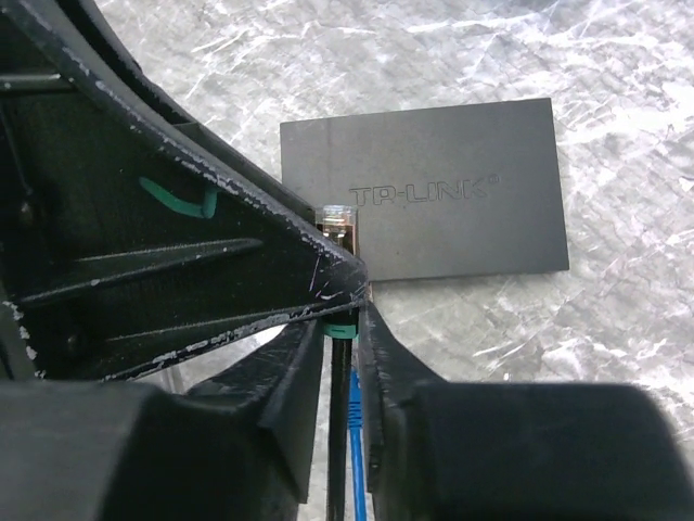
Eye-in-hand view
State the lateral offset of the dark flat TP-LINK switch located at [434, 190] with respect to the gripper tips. 1.9 in right
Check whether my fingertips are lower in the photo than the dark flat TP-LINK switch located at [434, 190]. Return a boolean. True
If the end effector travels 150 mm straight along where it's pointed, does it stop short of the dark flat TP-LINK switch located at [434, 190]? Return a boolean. False
